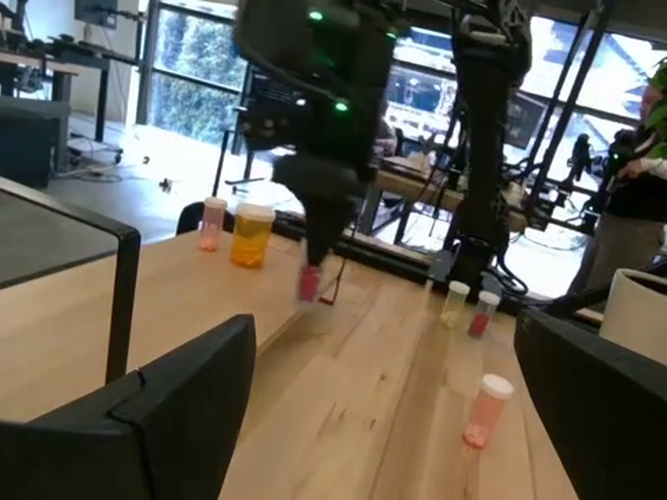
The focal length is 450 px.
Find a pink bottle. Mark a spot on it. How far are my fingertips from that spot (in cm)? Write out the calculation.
Where the fingertips would meet: pixel (385, 333), depth ≈ 11.0 cm
Pink bottle: pixel (498, 389), depth ≈ 38.3 cm
Ahead = object depth - fingertip depth = 38.3 - 11.0 = 27.3 cm
Right of the fingertips ≈ 12.2 cm
Down from the fingertips ≈ 9.6 cm
Straight-line distance = √(ahead² + right² + down²) = √(27.3² + 12.2² + 9.6²) = 31.4 cm
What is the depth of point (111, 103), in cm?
380.9
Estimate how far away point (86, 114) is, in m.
3.69
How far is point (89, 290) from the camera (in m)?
0.39
